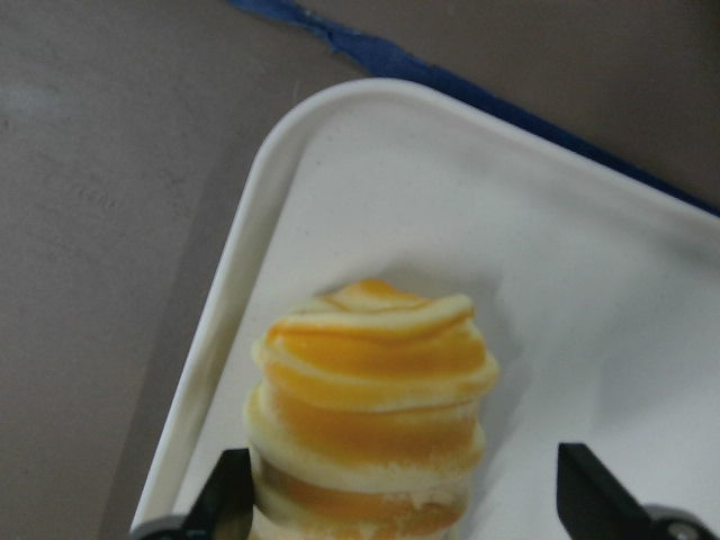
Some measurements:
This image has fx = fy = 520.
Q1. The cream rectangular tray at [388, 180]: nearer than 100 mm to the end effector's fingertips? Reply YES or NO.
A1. YES

